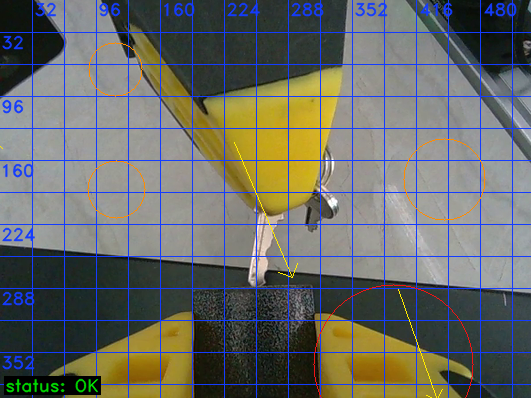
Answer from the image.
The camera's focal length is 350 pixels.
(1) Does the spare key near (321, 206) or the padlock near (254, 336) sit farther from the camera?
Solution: The spare key.
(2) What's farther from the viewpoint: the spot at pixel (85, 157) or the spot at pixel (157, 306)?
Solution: The spot at pixel (85, 157).
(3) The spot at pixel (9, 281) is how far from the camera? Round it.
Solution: 4 in.
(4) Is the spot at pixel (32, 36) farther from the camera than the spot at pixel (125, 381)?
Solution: Yes.
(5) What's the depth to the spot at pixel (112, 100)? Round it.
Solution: 14 in.
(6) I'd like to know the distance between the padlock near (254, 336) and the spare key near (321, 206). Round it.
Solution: 2 in.
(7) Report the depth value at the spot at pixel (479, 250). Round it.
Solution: 11 in.
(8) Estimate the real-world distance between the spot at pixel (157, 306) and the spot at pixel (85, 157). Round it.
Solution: 11 in.
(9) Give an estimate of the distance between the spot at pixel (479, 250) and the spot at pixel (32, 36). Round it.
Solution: 12 in.
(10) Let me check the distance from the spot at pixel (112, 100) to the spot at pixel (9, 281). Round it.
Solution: 11 in.
